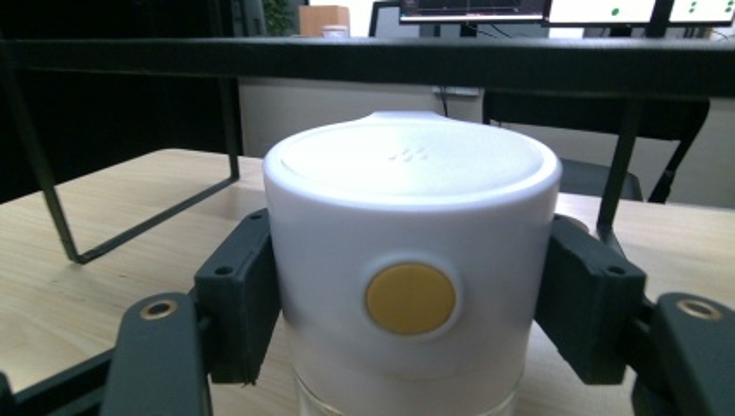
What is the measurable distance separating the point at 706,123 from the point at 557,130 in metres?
0.420

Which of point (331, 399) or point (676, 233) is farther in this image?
point (676, 233)

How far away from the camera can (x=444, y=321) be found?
64 millimetres

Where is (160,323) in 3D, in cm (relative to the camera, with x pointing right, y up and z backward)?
(-3.5, -2.0, -6.3)

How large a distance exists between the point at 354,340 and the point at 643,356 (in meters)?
0.051

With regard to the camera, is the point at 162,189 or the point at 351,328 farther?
the point at 162,189

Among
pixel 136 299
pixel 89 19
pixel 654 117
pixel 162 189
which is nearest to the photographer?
pixel 136 299

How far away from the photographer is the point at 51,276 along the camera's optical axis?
31.8cm

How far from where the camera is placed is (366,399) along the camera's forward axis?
0.242 feet

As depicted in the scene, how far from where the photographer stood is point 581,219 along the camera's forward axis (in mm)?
398

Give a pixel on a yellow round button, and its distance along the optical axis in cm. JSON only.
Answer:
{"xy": [411, 300], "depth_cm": 6.2}

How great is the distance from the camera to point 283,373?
0.726 feet

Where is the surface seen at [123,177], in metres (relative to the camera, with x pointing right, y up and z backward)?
(-0.337, 0.041, -0.520)

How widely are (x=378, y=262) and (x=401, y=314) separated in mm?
10

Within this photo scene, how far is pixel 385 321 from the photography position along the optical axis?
0.210 ft

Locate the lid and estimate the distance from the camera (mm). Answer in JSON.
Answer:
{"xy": [408, 200], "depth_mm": 58}

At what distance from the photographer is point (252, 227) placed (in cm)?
8.9

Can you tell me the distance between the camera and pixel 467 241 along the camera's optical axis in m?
0.060

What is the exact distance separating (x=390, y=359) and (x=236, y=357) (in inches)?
1.19
